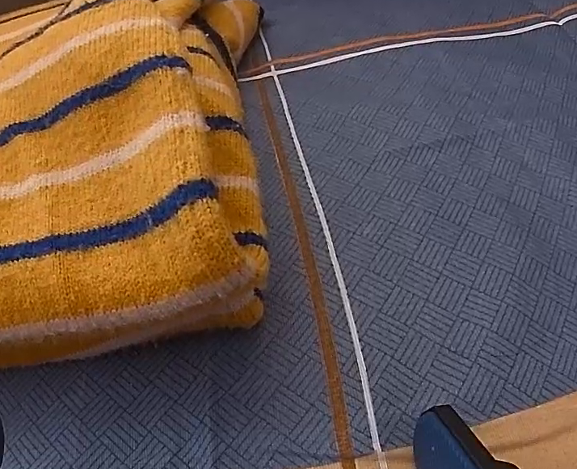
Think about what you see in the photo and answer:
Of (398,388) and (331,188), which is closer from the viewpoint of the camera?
(398,388)

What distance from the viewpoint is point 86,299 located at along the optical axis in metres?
0.105

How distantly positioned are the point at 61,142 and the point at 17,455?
9.0 centimetres

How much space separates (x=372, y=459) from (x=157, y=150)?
3.55 inches

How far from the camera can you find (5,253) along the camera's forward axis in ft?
0.361

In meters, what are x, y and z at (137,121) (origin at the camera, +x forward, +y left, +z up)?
(0.117, 0.037, 0.028)

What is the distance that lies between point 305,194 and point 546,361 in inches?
3.91

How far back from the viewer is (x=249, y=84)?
0.769 feet

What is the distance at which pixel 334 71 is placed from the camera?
23.3 cm

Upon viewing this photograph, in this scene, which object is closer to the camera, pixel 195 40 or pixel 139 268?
pixel 139 268

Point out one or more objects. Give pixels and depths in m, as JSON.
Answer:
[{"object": "garment", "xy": [48, 191], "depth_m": 0.116}]

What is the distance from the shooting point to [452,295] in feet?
0.467

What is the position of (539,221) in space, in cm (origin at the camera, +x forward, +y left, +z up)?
(15.7, -8.8, 0.5)

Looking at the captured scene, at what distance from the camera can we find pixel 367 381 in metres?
0.127

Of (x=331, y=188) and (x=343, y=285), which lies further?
(x=331, y=188)

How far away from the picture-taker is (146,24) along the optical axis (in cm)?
12.9

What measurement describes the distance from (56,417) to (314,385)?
0.242 feet

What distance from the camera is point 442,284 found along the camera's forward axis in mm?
146
